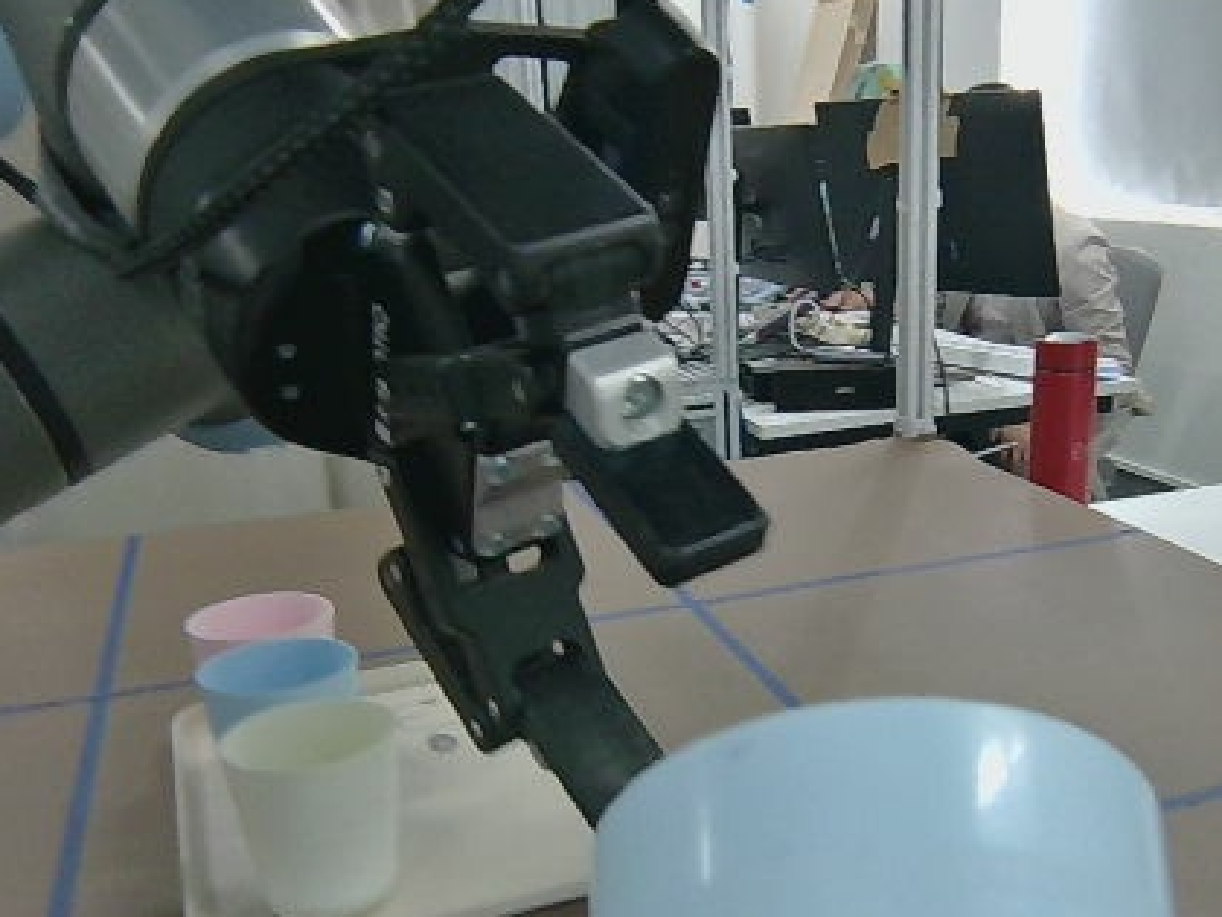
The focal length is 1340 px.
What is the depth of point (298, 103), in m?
0.325
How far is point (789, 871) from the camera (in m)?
0.134
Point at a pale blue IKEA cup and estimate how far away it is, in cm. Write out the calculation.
Pixel: (266, 673)
Edges: (205, 700), (357, 651)
Span in pixels = √((357 − 205)² + (700 − 651)²) = 160 px
Actual span ≈ 7.6 cm
Distance from the camera = focal length × actual span ÷ span in pixels = 1340 × 7.6 ÷ 160 = 63.6 cm
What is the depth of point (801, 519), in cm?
119.8
